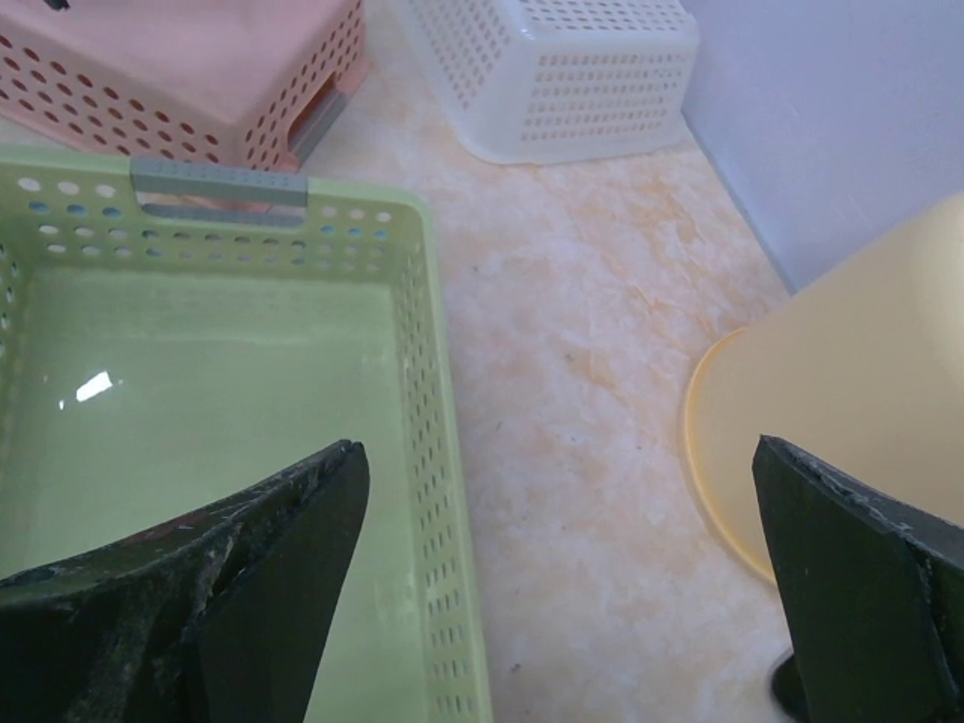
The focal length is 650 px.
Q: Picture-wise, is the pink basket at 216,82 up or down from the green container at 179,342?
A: up
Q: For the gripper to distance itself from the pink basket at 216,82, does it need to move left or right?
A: right
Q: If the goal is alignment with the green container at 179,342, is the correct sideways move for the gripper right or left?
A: left
